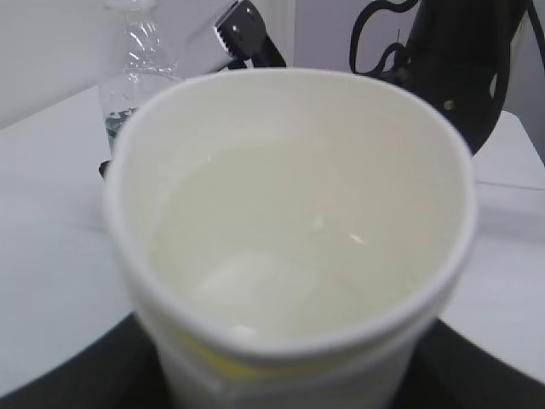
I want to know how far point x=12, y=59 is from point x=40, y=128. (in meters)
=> ~0.097 meters
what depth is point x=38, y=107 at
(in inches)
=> Point x=38, y=107 sits about 21.3 inches away.
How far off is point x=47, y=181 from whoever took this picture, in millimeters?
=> Depth: 374 millimeters.
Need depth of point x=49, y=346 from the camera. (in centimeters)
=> Depth: 22.8 centimeters.
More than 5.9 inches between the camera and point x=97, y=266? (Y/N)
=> Y
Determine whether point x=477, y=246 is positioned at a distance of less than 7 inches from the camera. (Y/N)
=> N
